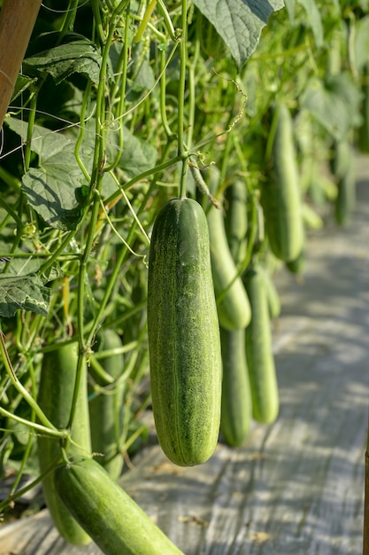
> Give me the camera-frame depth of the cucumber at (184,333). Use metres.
I'd say 0.865 m.
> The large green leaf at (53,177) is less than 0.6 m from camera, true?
nope
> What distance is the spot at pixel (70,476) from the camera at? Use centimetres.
Roughly 97.3 cm from the viewpoint.
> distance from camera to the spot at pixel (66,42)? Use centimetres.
It's 93.1 cm away.
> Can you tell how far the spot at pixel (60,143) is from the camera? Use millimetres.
973 mm.
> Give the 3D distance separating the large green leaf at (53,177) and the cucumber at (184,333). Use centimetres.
That's roughly 17.3 cm.
